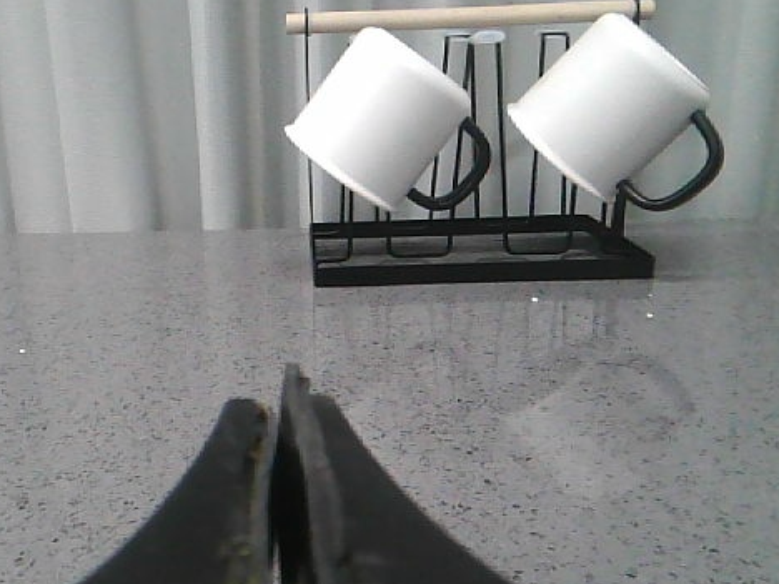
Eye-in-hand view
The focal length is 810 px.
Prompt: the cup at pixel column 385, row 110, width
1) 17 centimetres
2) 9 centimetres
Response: 2

